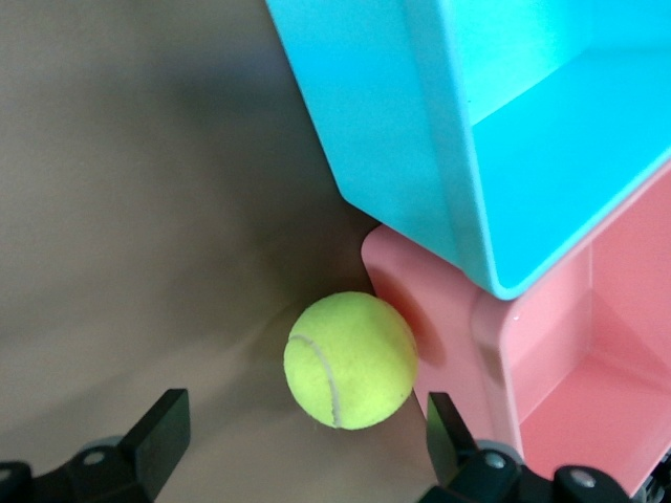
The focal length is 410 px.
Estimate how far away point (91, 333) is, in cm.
16.4
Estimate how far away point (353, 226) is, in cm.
21.9
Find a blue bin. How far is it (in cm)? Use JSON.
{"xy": [488, 126], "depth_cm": 24.6}
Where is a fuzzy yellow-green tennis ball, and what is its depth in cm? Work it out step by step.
Position in the image: (350, 353)
Edge pixels: (350, 292), (350, 429)
Size in the image = 429 − 292 = 137 px
True size ≈ 6.3 cm
Distance from the camera = focal length × true size / size in the image = 410 × 6.3 / 137 = 18.9 cm
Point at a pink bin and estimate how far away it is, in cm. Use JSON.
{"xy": [556, 372], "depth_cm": 42.3}
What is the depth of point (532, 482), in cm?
10.2
